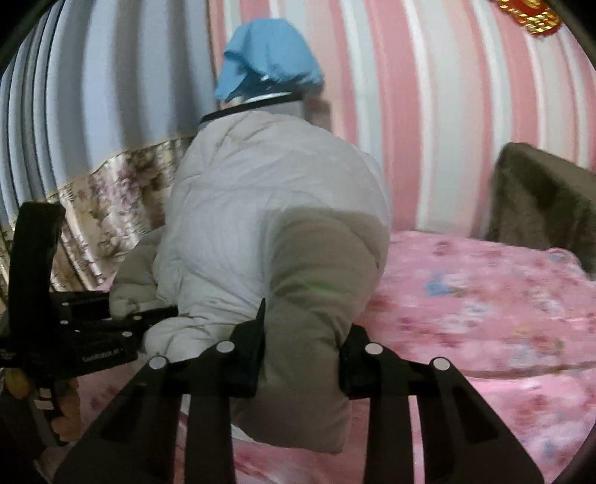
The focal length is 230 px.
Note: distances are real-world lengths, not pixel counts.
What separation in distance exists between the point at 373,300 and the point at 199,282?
0.217 metres

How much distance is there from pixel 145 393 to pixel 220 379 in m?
0.026

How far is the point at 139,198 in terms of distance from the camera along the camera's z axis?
50.1 cm

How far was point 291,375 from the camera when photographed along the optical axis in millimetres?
77

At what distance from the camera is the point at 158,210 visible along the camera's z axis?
62.4cm

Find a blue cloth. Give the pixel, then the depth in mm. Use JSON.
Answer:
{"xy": [268, 70], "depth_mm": 525}

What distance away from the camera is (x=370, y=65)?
0.593 m

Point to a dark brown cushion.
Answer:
(540, 197)

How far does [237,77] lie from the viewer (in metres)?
0.580

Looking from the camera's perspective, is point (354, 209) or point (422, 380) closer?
point (422, 380)

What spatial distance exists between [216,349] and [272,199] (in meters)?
0.084

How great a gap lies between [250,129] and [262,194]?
59 millimetres

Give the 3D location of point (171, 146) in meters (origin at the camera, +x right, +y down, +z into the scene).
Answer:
(-0.408, -0.310, 0.599)

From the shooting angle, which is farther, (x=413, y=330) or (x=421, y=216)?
(x=421, y=216)

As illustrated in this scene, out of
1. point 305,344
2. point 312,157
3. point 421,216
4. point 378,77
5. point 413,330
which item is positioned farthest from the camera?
point 421,216

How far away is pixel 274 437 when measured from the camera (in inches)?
2.57

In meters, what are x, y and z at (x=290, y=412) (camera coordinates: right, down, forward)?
(-0.003, 0.063, 0.069)

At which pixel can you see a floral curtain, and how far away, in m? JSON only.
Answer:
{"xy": [112, 193], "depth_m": 0.474}

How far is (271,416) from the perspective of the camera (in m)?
0.069

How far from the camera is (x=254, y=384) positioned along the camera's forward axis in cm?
6.5
